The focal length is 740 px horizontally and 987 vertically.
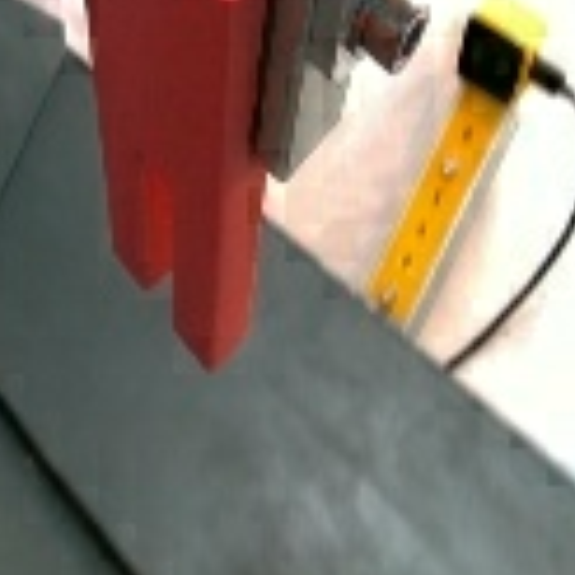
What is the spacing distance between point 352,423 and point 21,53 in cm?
32.9

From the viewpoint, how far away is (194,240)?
153 mm

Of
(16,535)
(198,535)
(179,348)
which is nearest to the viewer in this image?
(16,535)

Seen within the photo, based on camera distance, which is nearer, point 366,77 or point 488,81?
point 488,81

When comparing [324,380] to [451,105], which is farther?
[451,105]

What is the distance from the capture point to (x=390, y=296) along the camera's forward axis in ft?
1.793

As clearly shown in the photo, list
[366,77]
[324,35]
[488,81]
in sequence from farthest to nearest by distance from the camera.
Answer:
[366,77]
[488,81]
[324,35]

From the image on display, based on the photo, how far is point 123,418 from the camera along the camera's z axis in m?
0.438

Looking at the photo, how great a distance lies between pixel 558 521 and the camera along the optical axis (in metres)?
0.439

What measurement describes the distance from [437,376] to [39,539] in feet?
0.810

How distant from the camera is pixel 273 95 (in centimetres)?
12.1

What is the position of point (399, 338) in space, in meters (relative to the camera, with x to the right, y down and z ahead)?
(0.069, 0.023, 0.487)

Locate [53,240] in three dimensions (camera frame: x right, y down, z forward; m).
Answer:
(-0.164, -0.024, 0.498)

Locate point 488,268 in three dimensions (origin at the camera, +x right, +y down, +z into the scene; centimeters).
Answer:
(14.5, -1.2, 57.1)

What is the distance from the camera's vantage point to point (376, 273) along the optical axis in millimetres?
554

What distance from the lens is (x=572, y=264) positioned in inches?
21.52

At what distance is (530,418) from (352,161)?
0.616ft

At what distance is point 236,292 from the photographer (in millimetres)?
165

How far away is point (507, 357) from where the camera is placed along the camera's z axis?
1.841 feet

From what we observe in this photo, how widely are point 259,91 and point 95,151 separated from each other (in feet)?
1.452

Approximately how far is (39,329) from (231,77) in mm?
382

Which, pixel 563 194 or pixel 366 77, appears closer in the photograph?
pixel 563 194

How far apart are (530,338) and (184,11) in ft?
1.582
